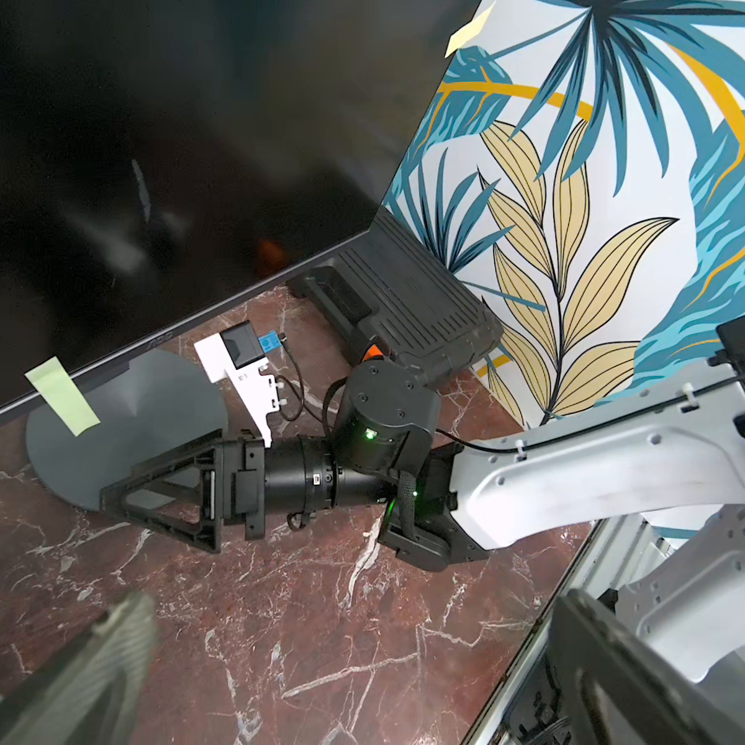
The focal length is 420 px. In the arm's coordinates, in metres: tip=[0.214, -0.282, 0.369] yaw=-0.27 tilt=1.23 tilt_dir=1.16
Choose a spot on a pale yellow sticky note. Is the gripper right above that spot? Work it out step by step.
Pale yellow sticky note: pixel (48, 376)
Spot straight below the gripper: (189, 726)
Error right in the image ≈ -0.146 m
Error up in the image ≈ 0.153 m
Image right, in the arm's axes = (cos(yaw), sin(yaw)) = (cos(-0.27), sin(-0.27)) = (0.964, -0.267)
Image up, in the arm's axes = (-sin(yaw), cos(yaw)) = (0.267, 0.964)
Move = error right × image right + error up × image up = -0.146 × (0.964, -0.267) + 0.153 × (0.267, 0.964) = (-0.100, 0.186) m
Target = tip + move = (0.214, -0.282) + (-0.100, 0.186) = (0.114, -0.096) m
Distance to move = √((-0.100)² + 0.186²) = 0.211 m
Lined up (within 0.02 m)? 0.211 ≥ 0.02, so no
